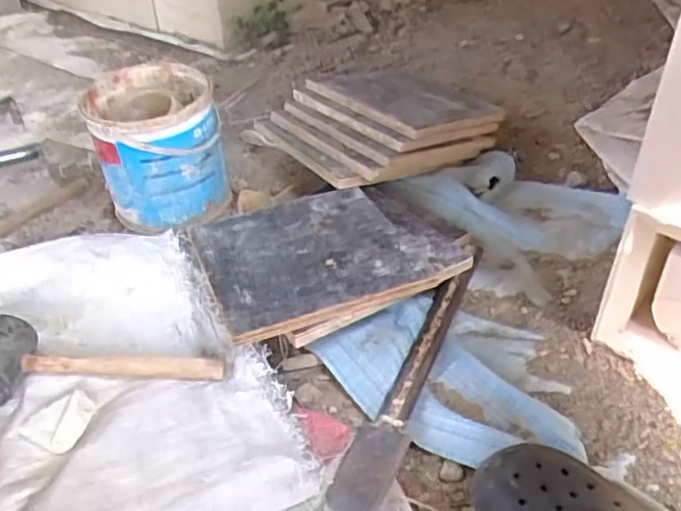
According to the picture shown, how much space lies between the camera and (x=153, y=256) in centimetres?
85.4

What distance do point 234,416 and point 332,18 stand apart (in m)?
1.008

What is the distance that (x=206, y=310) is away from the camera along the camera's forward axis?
2.668 feet

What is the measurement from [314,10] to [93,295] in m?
0.845

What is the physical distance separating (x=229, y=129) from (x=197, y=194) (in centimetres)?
25.4

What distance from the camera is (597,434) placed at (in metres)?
0.682

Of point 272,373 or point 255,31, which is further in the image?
point 255,31

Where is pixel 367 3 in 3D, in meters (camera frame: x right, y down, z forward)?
(0.061, -0.574, 1.488)

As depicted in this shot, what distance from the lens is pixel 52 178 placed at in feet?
3.344

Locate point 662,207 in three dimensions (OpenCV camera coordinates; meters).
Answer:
(0.311, -0.046, 0.619)

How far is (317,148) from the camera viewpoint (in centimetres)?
97.0

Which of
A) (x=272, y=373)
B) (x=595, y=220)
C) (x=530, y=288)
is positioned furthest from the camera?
(x=595, y=220)

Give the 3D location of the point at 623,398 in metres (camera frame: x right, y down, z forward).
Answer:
(0.312, 0.158, 0.709)

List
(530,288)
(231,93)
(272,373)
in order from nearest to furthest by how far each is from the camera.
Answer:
(272,373)
(530,288)
(231,93)

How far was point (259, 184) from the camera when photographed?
3.370 feet

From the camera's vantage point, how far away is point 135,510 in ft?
2.076

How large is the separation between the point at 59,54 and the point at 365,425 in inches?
42.51

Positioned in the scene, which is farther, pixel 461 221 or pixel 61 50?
pixel 61 50

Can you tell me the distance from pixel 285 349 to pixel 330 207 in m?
0.210

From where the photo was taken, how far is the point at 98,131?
82.6 cm

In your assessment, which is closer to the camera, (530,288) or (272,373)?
(272,373)

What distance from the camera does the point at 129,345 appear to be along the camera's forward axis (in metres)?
0.803

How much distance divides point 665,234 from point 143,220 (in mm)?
657
